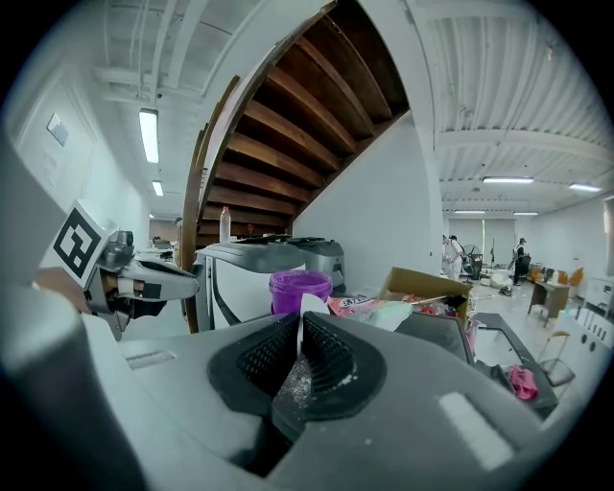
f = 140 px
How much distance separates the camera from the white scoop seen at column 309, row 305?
The range from the camera to the white scoop seen at column 309, row 305 is 0.122m.

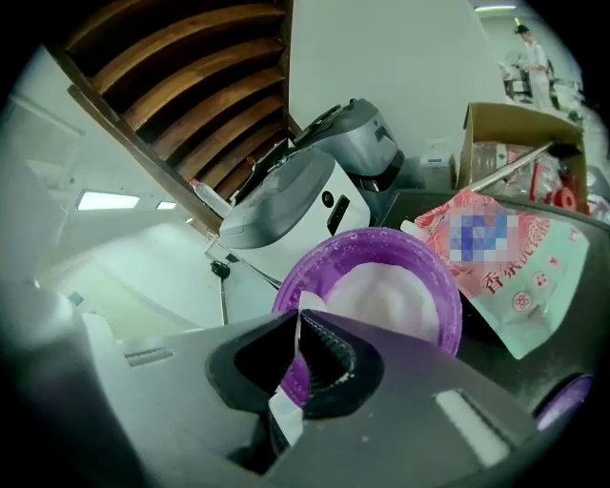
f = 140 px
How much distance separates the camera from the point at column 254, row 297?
The range from the camera to the point at column 254, row 297 is 2.115m.

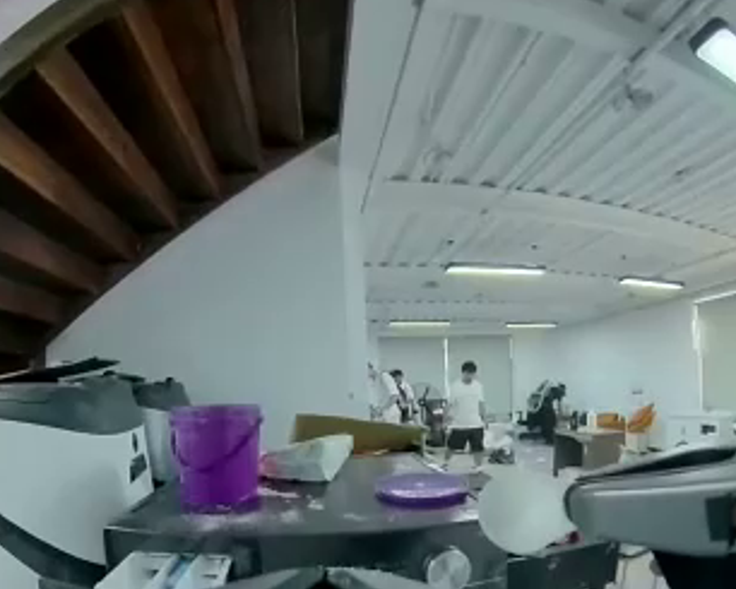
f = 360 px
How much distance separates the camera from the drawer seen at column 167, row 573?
The range from the camera to the drawer seen at column 167, row 573 is 0.313m.

